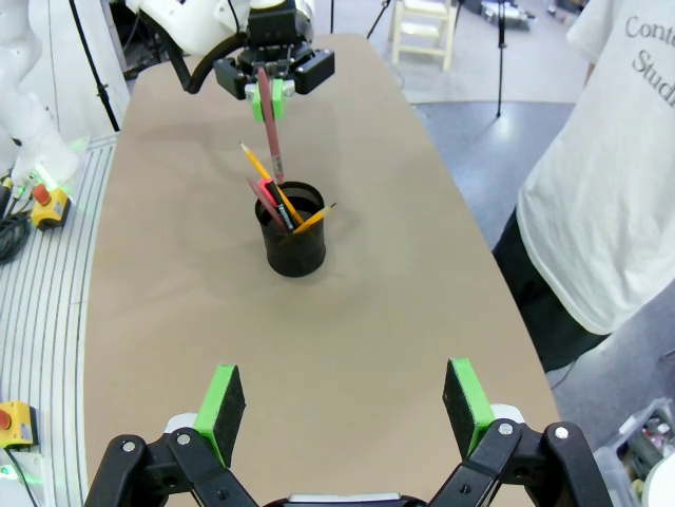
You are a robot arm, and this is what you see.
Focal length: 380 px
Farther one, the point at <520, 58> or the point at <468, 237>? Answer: The point at <520, 58>.
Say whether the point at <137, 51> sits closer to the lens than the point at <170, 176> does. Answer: No.
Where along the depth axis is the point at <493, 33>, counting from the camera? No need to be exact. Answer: About 302 cm.
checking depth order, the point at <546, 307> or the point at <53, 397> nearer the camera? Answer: The point at <53, 397>.
